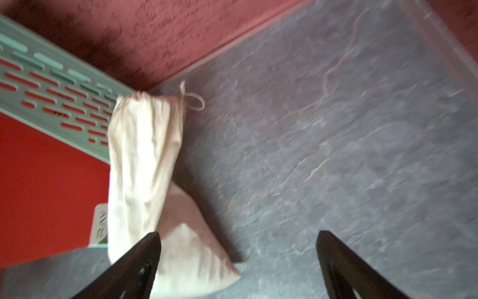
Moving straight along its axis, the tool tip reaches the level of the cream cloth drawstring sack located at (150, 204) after 0.097 metres.
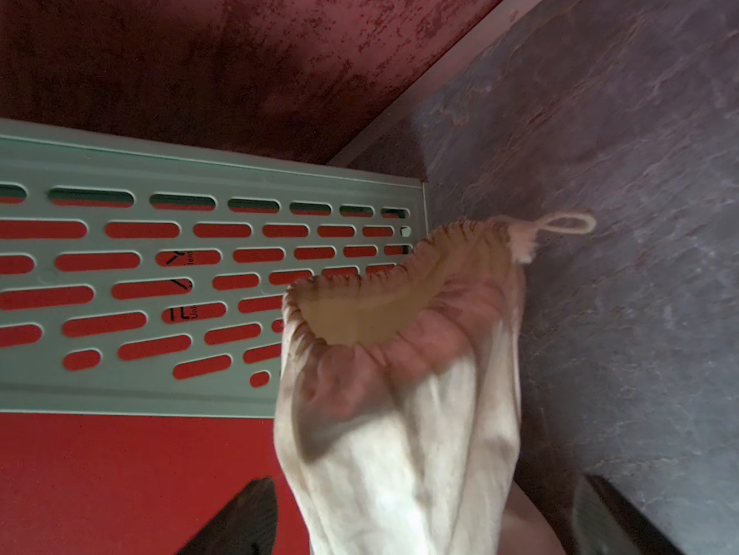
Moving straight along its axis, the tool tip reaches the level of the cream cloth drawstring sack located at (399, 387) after 0.011 metres.
